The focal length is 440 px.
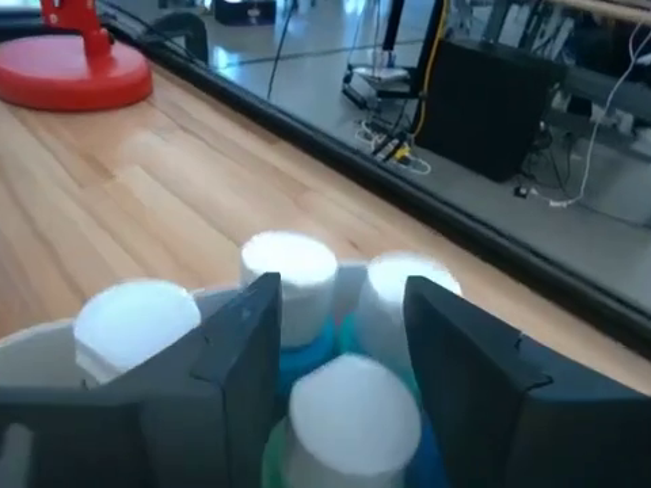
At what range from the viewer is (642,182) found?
8.139ft

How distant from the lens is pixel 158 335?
9.3 centimetres

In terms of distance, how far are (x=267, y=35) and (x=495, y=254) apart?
12.952ft

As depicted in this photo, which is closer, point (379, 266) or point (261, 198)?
point (379, 266)

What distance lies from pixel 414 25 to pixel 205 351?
143.70 inches

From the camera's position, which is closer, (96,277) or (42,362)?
(42,362)

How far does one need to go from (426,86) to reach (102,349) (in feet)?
7.96

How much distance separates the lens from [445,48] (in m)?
2.17

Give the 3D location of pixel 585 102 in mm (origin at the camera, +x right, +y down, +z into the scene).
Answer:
(1360, -744, 2346)

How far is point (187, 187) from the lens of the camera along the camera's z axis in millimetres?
326

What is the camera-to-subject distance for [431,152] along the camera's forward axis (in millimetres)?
2425

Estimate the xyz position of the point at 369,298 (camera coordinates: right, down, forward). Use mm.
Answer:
(11, 14, 117)

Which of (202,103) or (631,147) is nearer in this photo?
(202,103)

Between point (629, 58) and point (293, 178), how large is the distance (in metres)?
2.44

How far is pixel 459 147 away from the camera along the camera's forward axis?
2332 mm

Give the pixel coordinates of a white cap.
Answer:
[346, 405]

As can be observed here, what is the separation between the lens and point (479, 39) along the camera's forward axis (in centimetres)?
226.7

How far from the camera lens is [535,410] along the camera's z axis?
57mm
